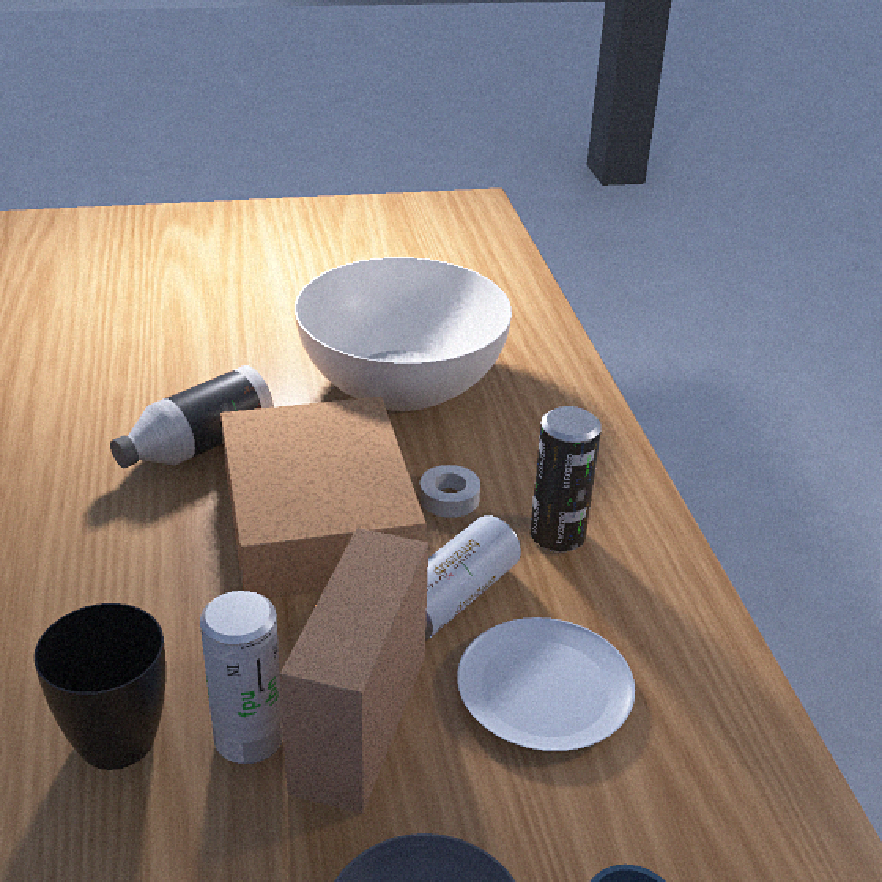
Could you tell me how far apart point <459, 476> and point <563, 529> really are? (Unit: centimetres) 13.3
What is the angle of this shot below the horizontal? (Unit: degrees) 35
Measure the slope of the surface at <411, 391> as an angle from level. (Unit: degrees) 66
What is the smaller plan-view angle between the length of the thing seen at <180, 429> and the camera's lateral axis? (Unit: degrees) 44
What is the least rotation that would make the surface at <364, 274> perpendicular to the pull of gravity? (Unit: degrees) 82
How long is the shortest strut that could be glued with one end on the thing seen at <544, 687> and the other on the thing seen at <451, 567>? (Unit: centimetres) 2.7
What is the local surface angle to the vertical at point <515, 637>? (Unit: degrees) 72
